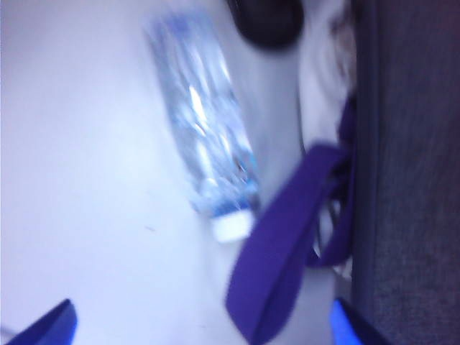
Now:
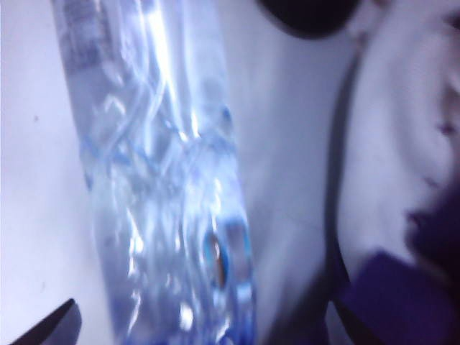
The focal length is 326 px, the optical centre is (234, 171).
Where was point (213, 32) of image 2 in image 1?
[227, 57]
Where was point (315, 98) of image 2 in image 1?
[289, 83]
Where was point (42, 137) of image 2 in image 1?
[148, 120]
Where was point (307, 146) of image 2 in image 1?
[289, 110]
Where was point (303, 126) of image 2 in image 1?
[285, 99]
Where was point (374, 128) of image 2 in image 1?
[314, 85]
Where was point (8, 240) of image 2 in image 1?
[135, 172]
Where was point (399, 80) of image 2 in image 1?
[320, 57]
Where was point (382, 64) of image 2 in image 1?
[313, 53]
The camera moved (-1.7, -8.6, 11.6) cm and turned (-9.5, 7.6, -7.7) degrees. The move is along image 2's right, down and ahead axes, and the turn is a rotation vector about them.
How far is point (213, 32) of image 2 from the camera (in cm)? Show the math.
Match in image 1: (227, 57)
Lens distortion: small
With the camera's turn undone = (227, 57) rotated by (9.5, -7.6, 7.7) degrees = (202, -12)
Disparity in y = -12 - 32 = -44 px
Pixels from centre = -12 - 171 = -183 px
Depth = (focal length × move down - pixels from centre × move ahead) / disparity = (326 × (-8.6) - (-183) × 11.6) / (-44) = (-2803.6 - (-2122.8)) / (-44) = -680.8 / (-44) = 15.5 cm
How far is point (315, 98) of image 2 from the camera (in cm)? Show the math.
Match in image 1: (289, 83)
Lens distortion: small
With the camera's turn undone = (289, 83) rotated by (9.5, -7.6, 7.7) degrees = (263, 30)
Disparity in y = 30 - 98 = -68 px
Pixels from centre = 30 - 171 = -141 px
Depth = (focal length × move down - pixels from centre × move ahead) / disparity = (326 × (-8.6) - (-141) × 11.6) / (-68) = (-2803.6 - (-1635.6)) / (-68) = -1168 / (-68) = 17.2 cm
